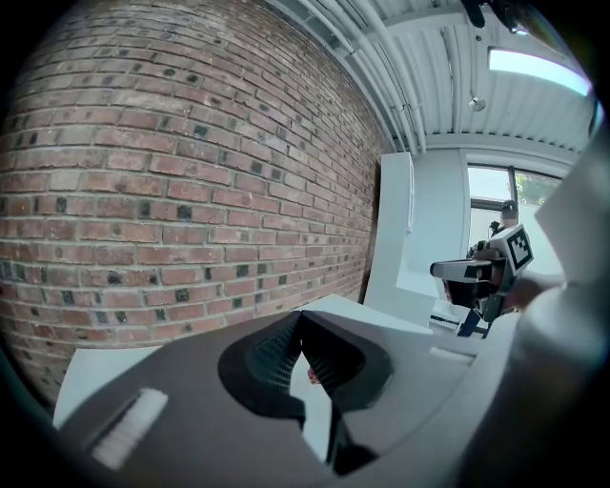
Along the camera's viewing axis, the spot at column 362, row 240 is 114.7 cm out.
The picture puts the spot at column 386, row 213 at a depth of 113.3 cm.
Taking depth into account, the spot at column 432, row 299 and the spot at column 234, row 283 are 134.1 cm apart.
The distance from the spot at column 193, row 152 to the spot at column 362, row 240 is 118.7 cm.
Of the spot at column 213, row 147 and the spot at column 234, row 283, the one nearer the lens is the spot at column 213, row 147.
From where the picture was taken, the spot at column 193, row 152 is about 29.7 cm away.
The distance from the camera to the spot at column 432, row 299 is 85.8 cm.
